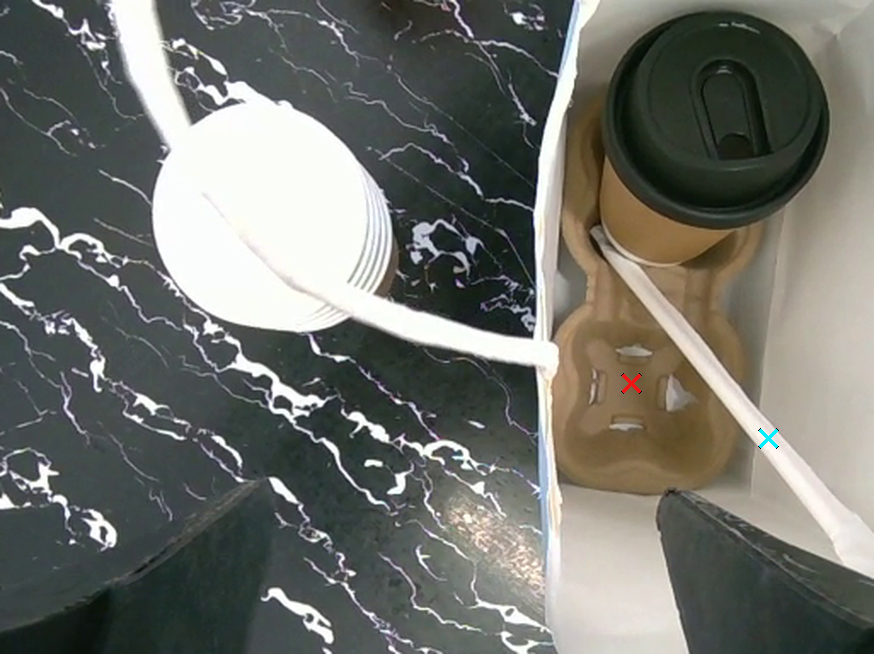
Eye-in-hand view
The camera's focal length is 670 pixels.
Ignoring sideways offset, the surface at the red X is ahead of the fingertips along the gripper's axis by 191 mm.
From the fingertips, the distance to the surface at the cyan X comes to 162 mm.
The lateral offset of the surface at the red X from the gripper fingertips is 91 mm to the right.
